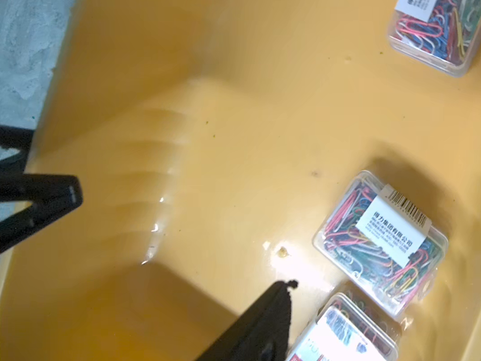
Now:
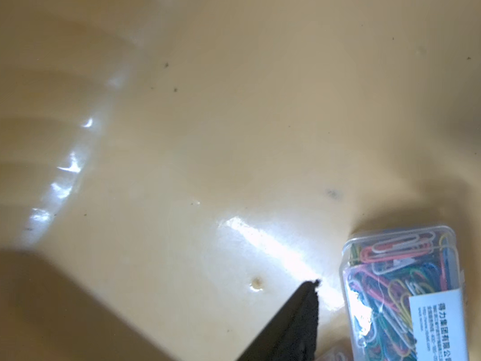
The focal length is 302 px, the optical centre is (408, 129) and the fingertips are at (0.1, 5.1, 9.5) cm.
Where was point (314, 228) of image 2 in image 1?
[308, 202]
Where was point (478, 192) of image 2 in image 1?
[412, 144]
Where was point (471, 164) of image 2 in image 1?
[401, 123]
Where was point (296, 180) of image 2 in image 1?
[291, 172]
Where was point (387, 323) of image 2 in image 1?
[362, 252]
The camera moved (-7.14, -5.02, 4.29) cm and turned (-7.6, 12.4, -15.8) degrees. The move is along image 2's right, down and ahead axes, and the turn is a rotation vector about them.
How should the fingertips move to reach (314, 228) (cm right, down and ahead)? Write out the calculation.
In image 1: (308, 202)
Lens distortion: small
Corrected for the turn = (308, 202) rotated by (7.6, -12.4, 15.8) degrees = (219, 125)
Parallax in y = 125 - 228 = -103 px
Pixels from centre = 125 - 129 = -4 px
Depth = (focal length * move down - pixels from centre * move ahead) / parallax = (302 * (-5.02) - (-4) * 4.29) / (-103) = (-1516.04 - (-17.16)) / (-103) = -1498.88 / (-103) = 14.6 cm
Right of the camera ≈ -4.5 cm
Down from the camera ≈ 4.5 cm
Offset = (right, down, depth) - fingertips = (-4.5, 4.5, 14.6) - (0.1, 5.1, 9.5) = (-4.6, -0.6, 5.1) cm
Between the fingers? no
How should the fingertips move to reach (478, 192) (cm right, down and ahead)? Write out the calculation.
In image 1: (412, 144)
Lens distortion: small
Corrected for the turn = (412, 144) rotated by (7.6, -12.4, 15.8) degrees = (348, 95)
Parallax in x = 348 - 478 = -130 px
Pixels from centre = 348 - 408 = -60 px
Depth = (focal length * move right - pixels from centre * move ahead) / parallax = (302 * (-7.14) - (-60) * 4.29) / (-130) = (-2156.28 - (-257.4)) / (-130) = -1898.88 / (-130) = 14.6 cm
Right of the camera ≈ 3.4 cm
Down from the camera ≈ 2.8 cm
Offset = (right, down, depth) - fingertips = (3.4, 2.8, 14.6) - (0.1, 5.1, 9.5) = (3.3, -2.3, 5.1) cm
Between the fingers? no
